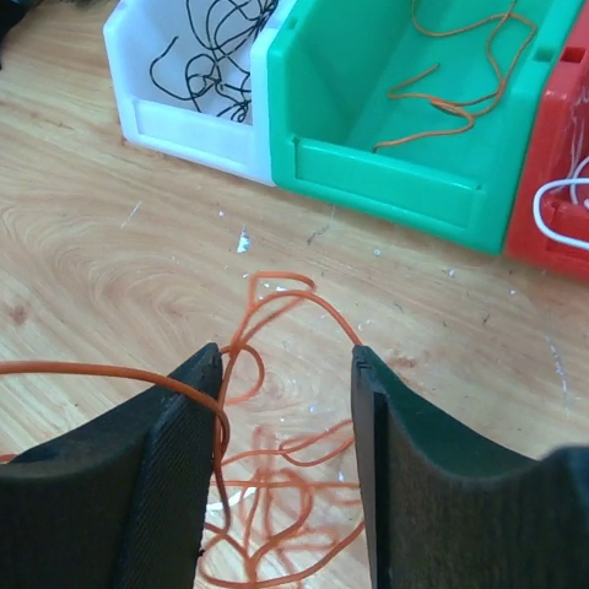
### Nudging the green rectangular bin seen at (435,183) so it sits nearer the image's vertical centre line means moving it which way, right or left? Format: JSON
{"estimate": "left"}

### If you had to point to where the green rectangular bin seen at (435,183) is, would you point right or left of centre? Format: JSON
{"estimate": "right"}

